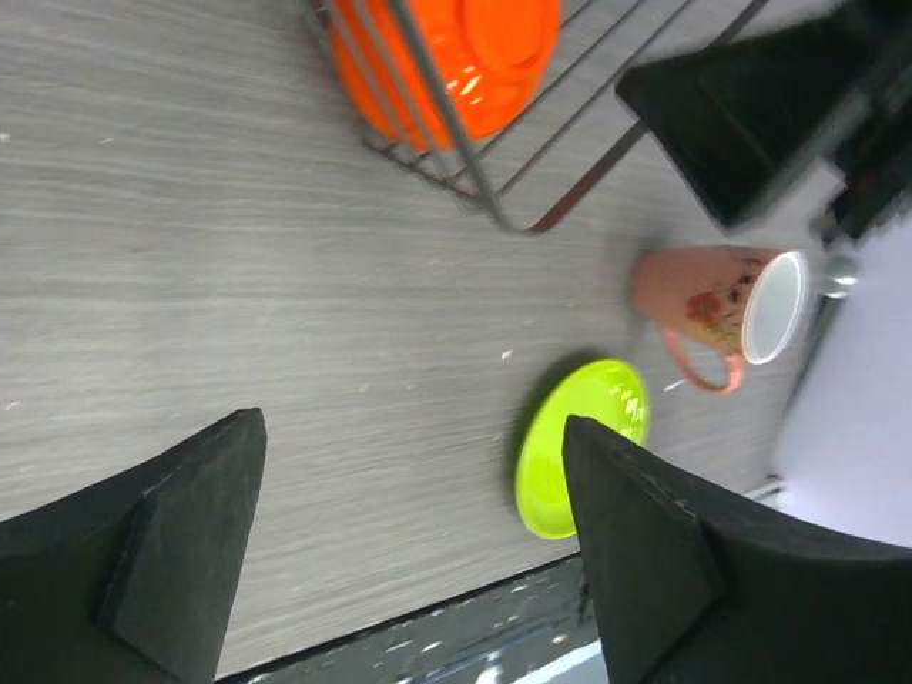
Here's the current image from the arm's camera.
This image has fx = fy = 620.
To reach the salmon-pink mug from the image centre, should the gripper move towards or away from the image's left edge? away from
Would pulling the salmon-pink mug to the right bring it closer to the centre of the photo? no
